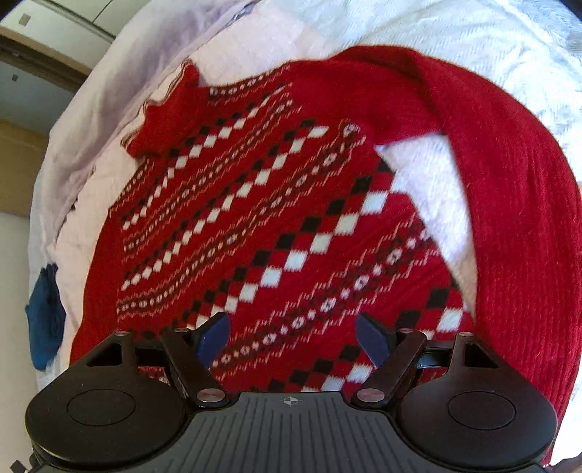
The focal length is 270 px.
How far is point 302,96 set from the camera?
10.32 inches

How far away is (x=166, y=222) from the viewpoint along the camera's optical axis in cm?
31.9

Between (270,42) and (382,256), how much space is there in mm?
336

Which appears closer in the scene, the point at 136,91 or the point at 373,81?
the point at 373,81

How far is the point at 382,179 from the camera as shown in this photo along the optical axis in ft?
0.698

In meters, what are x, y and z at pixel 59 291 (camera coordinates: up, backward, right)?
(-0.092, -0.469, -0.557)

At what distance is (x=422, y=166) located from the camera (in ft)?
0.665

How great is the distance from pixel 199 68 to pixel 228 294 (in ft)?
1.201

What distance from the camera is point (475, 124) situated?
0.177 meters

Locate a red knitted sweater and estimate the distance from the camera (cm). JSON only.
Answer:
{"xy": [276, 203], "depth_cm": 25.2}

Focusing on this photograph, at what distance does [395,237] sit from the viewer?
0.662ft

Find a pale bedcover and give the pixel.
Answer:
(418,32)

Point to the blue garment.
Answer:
(45, 316)

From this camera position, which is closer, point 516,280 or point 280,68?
point 516,280

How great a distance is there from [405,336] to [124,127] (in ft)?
1.893

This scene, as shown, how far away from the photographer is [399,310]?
19.3cm

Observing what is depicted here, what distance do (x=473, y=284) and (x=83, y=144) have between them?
2.294 feet

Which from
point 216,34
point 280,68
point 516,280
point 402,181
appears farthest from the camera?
point 216,34

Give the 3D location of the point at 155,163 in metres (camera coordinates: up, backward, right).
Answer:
(0.131, -0.349, -0.201)

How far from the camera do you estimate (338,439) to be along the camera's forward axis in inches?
1.69
